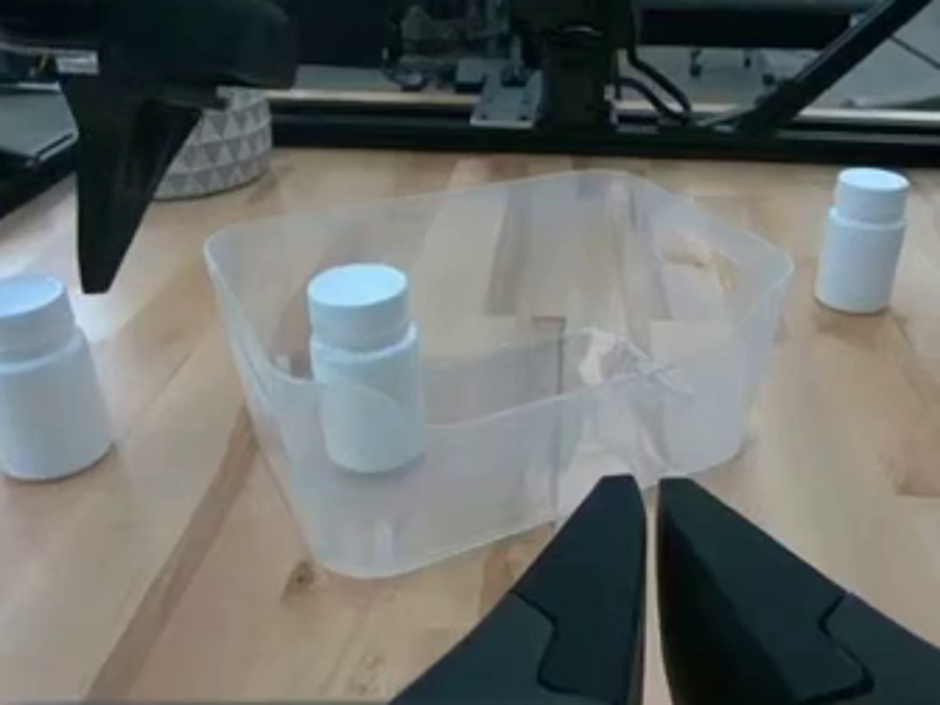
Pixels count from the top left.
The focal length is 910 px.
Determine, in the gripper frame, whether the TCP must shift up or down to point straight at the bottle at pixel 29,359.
Down.
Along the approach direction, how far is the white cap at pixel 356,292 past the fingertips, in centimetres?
21 cm.
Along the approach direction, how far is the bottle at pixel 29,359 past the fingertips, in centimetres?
21 cm.
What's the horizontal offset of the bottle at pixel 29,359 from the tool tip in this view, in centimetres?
21 cm left.
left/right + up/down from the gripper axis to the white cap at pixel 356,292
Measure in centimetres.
8 cm left, then 3 cm down.
